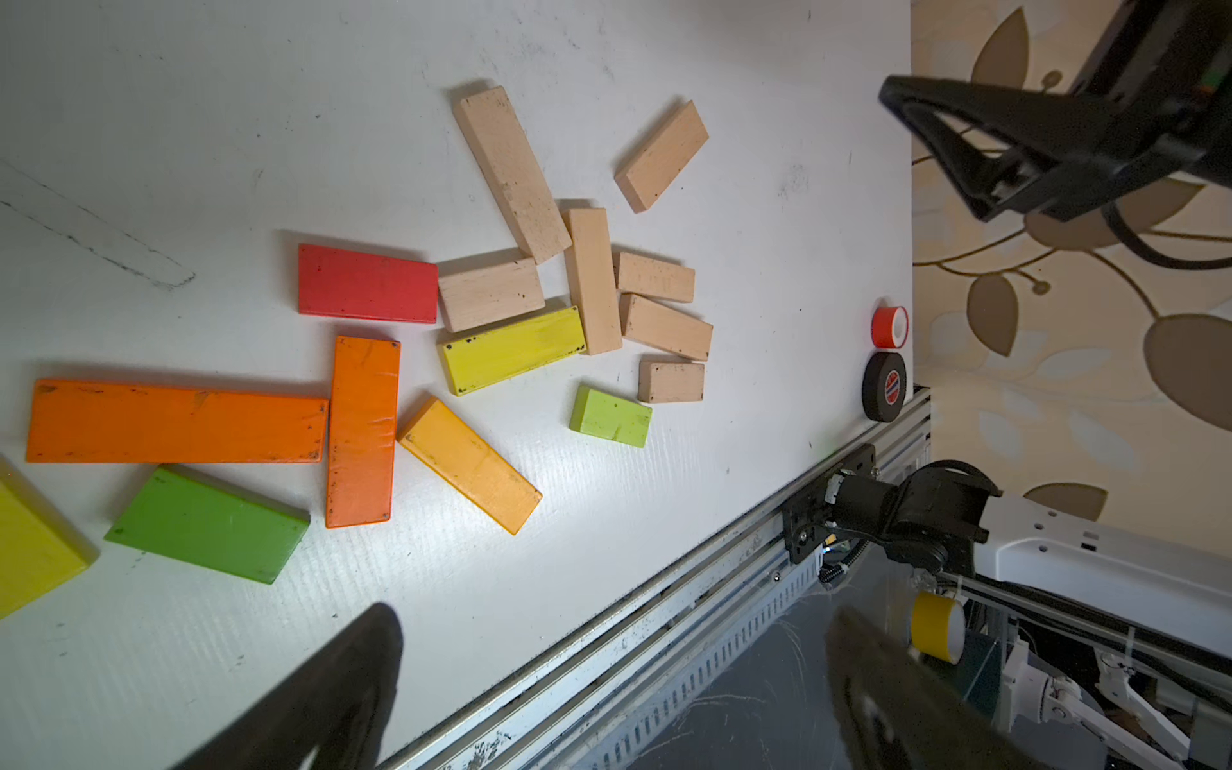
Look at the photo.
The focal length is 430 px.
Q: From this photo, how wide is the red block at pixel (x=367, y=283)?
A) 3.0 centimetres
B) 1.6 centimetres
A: A
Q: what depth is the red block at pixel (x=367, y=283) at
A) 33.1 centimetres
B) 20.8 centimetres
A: B
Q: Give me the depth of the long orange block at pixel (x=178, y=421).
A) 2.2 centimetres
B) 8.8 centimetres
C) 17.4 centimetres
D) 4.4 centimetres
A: C
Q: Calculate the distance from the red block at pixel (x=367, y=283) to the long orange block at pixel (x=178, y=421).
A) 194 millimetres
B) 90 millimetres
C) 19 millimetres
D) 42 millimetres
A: B
